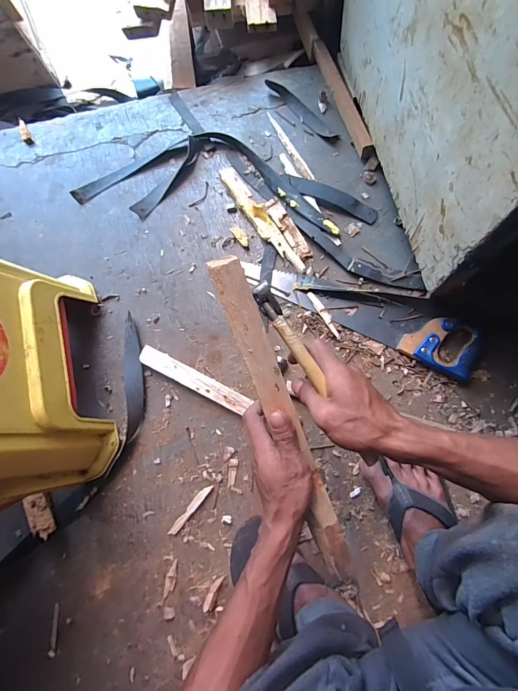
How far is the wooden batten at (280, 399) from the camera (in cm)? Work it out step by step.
Edge pixels: (220, 260), (347, 580)
True size ≈ 37.0 cm
Size in the image = √((347 − 220)² + (580 − 260)²) = 344 px
Focal length ≈ 350 px
Depth = focal length × true size / size in the image = 350 × 37.0 / 344 = 37.6 cm
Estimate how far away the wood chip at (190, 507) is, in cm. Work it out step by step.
Edge pixels: (210, 485), (170, 536)
True size ≈ 10.9 cm
Size in the image = √((210 − 170)² + (536 − 485)²) = 65 px
Depth = focal length × true size / size in the image = 350 × 10.9 / 65 = 58.7 cm
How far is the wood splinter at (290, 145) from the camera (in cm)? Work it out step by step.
Edge pixels: (269, 112), (308, 179)
True size ≈ 17.1 cm
Size in the image = √((308 − 269)² + (179 − 112)²) = 78 px
Depth = focal length × true size / size in the image = 350 × 17.1 / 78 = 76.7 cm
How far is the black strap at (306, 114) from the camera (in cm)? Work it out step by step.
Edge pixels: (265, 79), (334, 141)
True size ≈ 20.9 cm
Size in the image = √((334 − 265)² + (141 − 79)²) = 93 px
Depth = focal length × true size / size in the image = 350 × 20.9 / 93 = 78.7 cm
